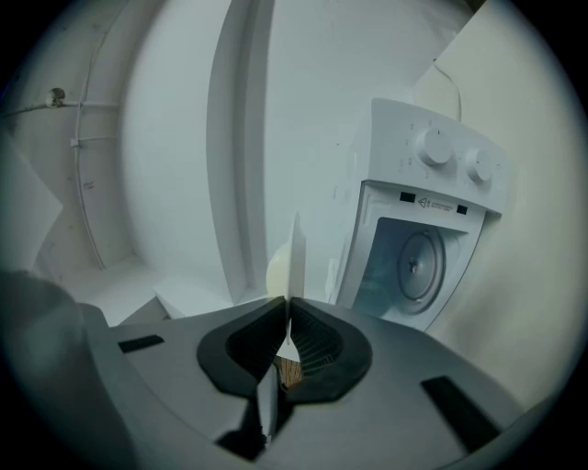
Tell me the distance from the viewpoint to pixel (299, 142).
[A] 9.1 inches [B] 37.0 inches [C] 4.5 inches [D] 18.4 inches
[D] 18.4 inches
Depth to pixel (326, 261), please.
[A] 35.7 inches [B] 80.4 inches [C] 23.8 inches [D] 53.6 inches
[C] 23.8 inches
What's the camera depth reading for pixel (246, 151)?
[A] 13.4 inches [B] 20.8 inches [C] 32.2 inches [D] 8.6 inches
[B] 20.8 inches
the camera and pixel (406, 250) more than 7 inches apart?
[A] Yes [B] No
[A] Yes
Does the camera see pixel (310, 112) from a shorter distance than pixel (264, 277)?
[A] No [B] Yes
[B] Yes
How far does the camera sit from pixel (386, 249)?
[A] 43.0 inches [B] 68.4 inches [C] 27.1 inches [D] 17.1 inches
[D] 17.1 inches
